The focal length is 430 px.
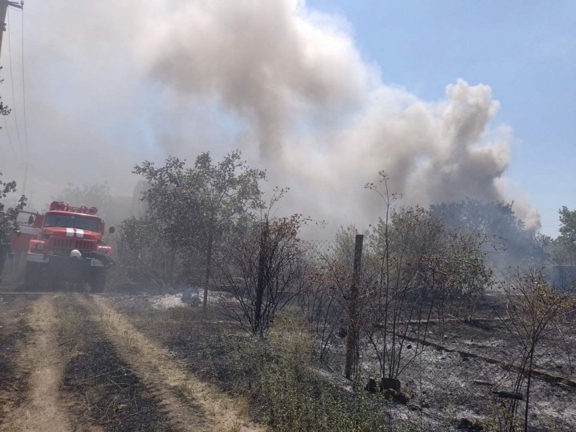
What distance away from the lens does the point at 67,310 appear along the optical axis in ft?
33.5

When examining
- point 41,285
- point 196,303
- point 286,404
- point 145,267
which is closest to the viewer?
point 286,404

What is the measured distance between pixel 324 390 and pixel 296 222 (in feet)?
8.73

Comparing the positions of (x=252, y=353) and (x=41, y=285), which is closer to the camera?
(x=252, y=353)

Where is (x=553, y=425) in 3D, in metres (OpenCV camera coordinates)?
(2.62, 2.07, 4.22)

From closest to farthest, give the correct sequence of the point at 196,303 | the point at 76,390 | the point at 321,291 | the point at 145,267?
the point at 76,390 → the point at 321,291 → the point at 196,303 → the point at 145,267

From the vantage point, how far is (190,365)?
591cm

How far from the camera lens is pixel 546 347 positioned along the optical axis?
755cm

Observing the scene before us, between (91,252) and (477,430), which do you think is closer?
(477,430)

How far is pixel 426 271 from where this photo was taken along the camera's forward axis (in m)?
5.14

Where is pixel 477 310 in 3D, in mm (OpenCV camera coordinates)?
(5339, 2665, 12078)

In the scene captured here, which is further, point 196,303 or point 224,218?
point 224,218

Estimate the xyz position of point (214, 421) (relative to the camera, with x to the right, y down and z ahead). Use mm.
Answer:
(-718, 2013, 4191)

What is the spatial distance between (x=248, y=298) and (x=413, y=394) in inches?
121

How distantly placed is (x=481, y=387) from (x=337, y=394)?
87.2 inches

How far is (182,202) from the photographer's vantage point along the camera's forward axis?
628 inches

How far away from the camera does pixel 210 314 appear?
32.7 feet

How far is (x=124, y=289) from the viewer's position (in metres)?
16.1

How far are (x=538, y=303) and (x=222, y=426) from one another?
3.02m

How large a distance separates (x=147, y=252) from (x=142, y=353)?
1230cm

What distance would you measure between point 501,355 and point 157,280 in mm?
12745

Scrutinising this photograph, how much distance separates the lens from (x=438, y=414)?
448 centimetres

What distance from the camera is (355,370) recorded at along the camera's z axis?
5.04m
